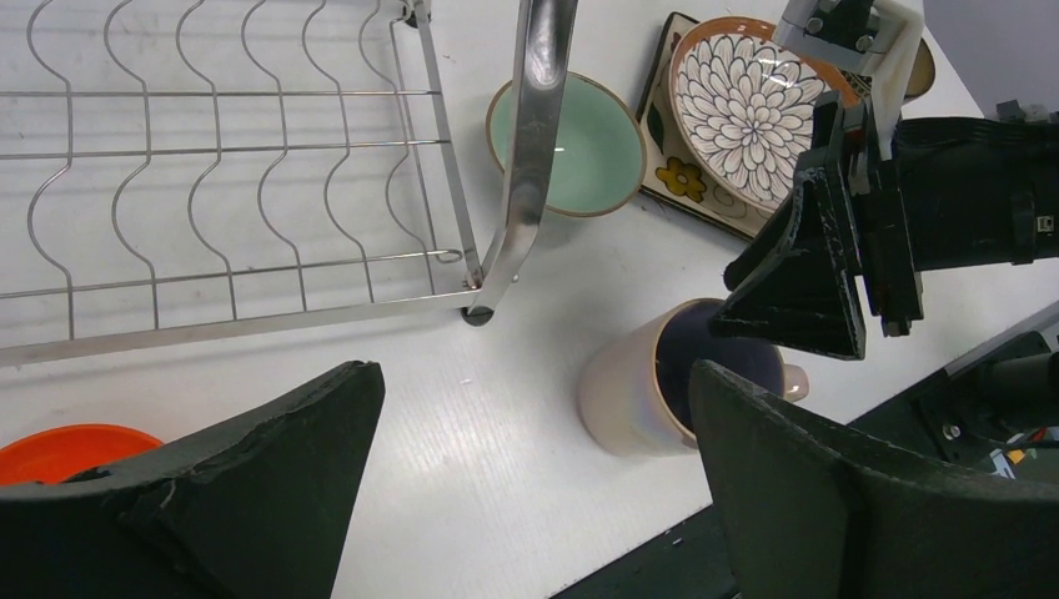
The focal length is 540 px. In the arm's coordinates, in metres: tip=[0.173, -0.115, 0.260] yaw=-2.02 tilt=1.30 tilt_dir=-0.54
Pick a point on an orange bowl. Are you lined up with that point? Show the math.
Orange bowl: at (64, 449)
Where the gripper would land if lowered vertically: (426, 466)
Offset right in the picture ≈ -0.185 m
Offset up in the picture ≈ -0.004 m
Picture right, in the arm's axes = (cos(yaw), sin(yaw)) = (cos(-2.02), sin(-2.02)) = (-0.434, -0.901)
Picture up, in the arm's axes = (-sin(yaw), cos(yaw)) = (0.901, -0.434)
Move = offset right × picture right + offset up × picture up = -0.185 × (-0.434, -0.901) + (-0.004) × (0.901, -0.434) = (0.077, 0.168) m
Target = tip + move = (0.173, -0.115) + (0.077, 0.168) = (0.250, 0.053) m
Distance to move = √(0.077² + 0.168²) = 0.185 m
Lined up (within 0.02 m)? 0.185 ≥ 0.02, so no
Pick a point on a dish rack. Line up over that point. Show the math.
Dish rack: at (232, 202)
Where the gripper would land if lowered vertically: (426, 466)
Offset right in the picture ≈ -0.146 m
Offset up in the picture ≈ 0.167 m
Picture right, in the arm's axes = (cos(yaw), sin(yaw)) = (cos(-2.02), sin(-2.02)) = (-0.434, -0.901)
Picture up, in the arm's axes = (-sin(yaw), cos(yaw)) = (0.901, -0.434)
Move = offset right × picture right + offset up × picture up = -0.146 × (-0.434, -0.901) + 0.167 × (0.901, -0.434) = (0.214, 0.059) m
Target = tip + move = (0.173, -0.115) + (0.214, 0.059) = (0.387, -0.056) m
Distance to move = √(0.214² + 0.059²) = 0.222 m
Already lined up (within 0.02 m)? 0.222 ≥ 0.02, so no
